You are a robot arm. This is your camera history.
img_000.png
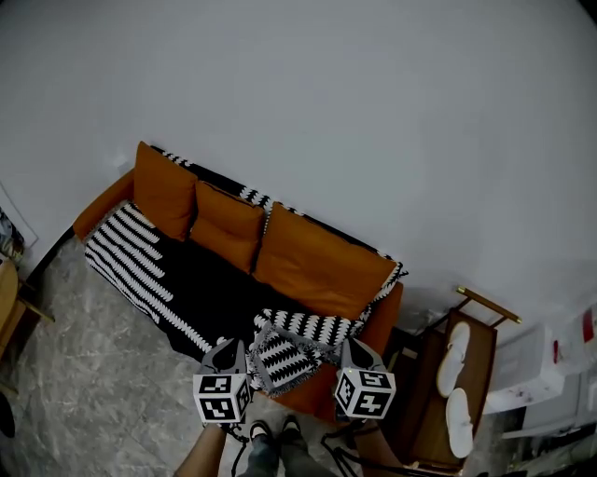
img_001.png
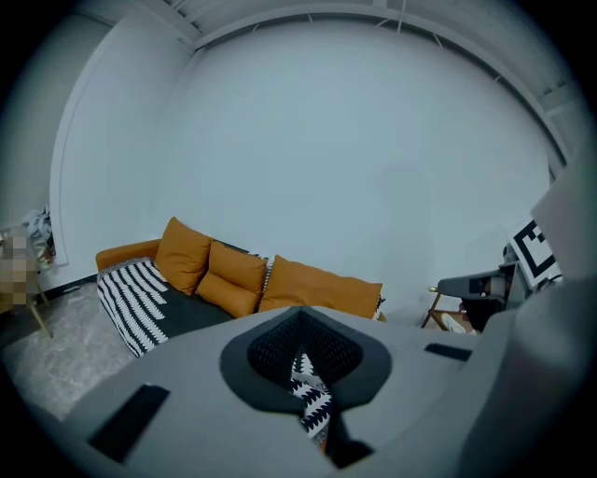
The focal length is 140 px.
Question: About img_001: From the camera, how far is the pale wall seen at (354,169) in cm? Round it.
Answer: 61 cm

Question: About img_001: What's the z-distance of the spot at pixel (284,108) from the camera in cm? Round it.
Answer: 62 cm

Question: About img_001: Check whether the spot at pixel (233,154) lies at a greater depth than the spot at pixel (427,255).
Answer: Yes

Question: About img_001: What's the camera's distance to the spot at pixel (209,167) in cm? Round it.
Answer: 77 cm

